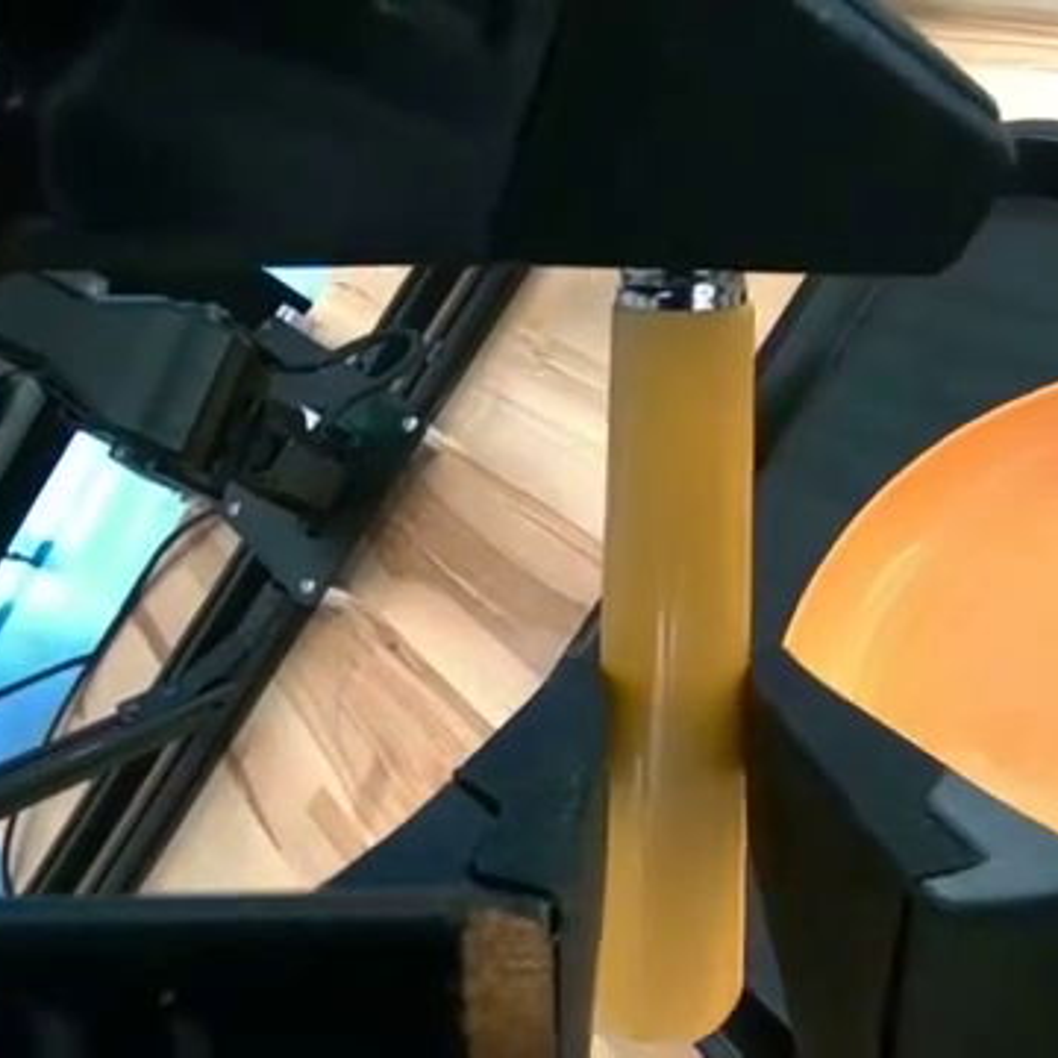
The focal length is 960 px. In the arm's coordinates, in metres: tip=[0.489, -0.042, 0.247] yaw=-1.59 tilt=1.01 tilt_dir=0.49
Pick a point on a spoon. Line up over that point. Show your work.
Spoon: pixel (677, 677)
Spot straight below the gripper: (677, 691)
Offset right in the image ≈ 0.007 m
Offset up in the image ≈ -0.003 m
Image right, in the arm's axes = (cos(yaw), sin(yaw)) = (cos(-1.59), sin(-1.59)) = (-0.019, -1.000)
Image up, in the arm's axes = (-sin(yaw), cos(yaw)) = (1.000, -0.019)
Move = offset right × image right + offset up × image up = 0.007 × (-0.019, -1.000) + (-0.003) × (1.000, -0.019) = (-0.003, -0.007) m
Goal = tip + move = (0.489, -0.042) + (-0.003, -0.007) = (0.486, -0.049) m
Length of the move = √((-0.003)² + (-0.007)²) = 0.008 m
Lined up before moving (within 0.02 m)? 0.008 < 0.02, so yes
